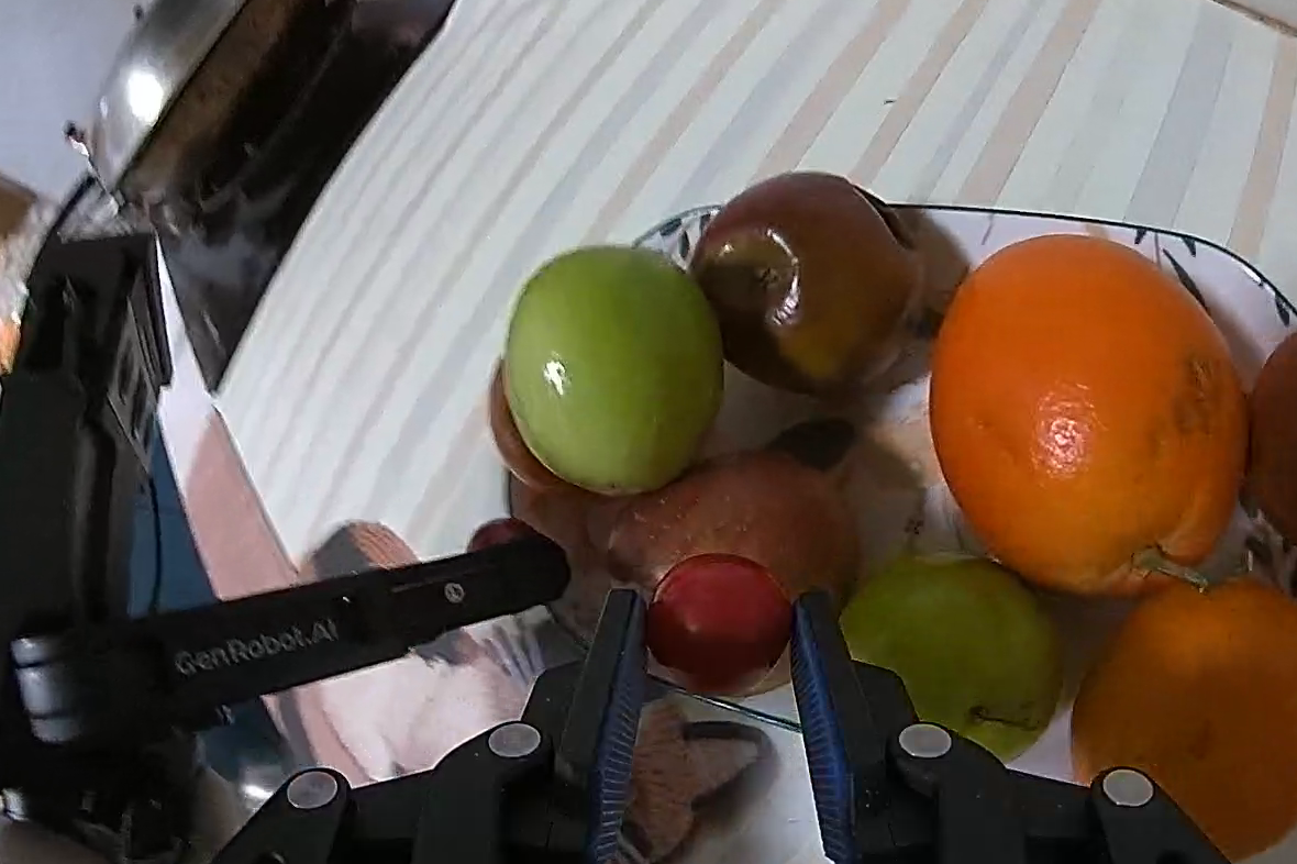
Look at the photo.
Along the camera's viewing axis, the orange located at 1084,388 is 11.4 centimeters out.
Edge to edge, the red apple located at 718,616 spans 2.5 centimeters.
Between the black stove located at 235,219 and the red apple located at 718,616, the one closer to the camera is the red apple.
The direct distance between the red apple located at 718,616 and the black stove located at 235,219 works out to 68.1 centimeters.
